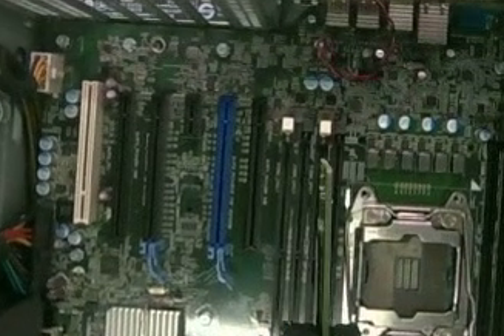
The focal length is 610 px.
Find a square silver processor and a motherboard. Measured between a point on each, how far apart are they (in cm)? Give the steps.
Square silver processor: pixel (409, 250), depth: about 36.6 cm
Motherboard: pixel (248, 184), depth: about 36.5 cm
Offset across the image: about 10.5 cm
Depth offset = 36.6 - 36.5 = 0.1 cm
Distance = sqrt(offset across the image^2 + depth offset^2) = sqrt(10.5^2 + 0.1^2) = 10.5 cm
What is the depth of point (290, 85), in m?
0.374
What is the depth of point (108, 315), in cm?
36.8
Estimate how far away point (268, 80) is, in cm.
37.4
